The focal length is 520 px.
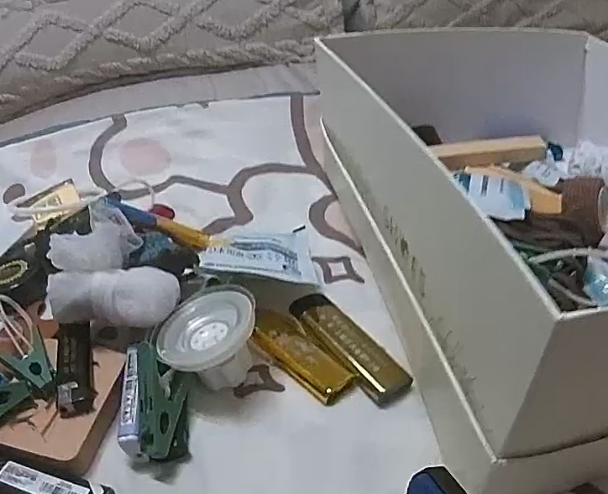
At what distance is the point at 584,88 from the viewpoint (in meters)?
0.417

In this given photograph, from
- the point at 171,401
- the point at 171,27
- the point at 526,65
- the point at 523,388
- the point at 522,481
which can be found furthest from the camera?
the point at 171,27

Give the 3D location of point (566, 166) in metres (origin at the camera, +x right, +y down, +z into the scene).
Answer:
(0.234, -0.077, 0.415)

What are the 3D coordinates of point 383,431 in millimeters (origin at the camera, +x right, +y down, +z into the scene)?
(39, 83, 228)

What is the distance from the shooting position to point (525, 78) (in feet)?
1.338

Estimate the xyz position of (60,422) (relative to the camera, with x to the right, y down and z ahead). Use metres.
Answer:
(-0.115, 0.084, 0.219)

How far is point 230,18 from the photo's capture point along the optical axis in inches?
27.77

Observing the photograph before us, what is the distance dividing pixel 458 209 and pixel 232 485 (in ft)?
0.482

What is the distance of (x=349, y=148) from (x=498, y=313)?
193mm

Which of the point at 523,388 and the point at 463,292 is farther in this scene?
the point at 463,292

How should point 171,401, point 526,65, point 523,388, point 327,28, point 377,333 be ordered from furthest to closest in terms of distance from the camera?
1. point 327,28
2. point 526,65
3. point 377,333
4. point 171,401
5. point 523,388

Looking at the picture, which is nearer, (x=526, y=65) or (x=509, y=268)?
(x=509, y=268)

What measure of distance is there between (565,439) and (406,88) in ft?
1.003

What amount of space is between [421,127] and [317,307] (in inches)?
7.38

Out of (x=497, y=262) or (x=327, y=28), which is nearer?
(x=497, y=262)

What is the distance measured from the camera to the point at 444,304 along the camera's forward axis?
212mm

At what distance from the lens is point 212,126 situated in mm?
445

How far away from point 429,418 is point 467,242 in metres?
0.097

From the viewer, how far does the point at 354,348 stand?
0.258 meters

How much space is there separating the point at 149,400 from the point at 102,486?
4.5 centimetres

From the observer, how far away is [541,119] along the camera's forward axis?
0.432m

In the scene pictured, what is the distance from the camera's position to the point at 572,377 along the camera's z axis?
14.4 centimetres

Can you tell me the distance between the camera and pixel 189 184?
1.337 ft
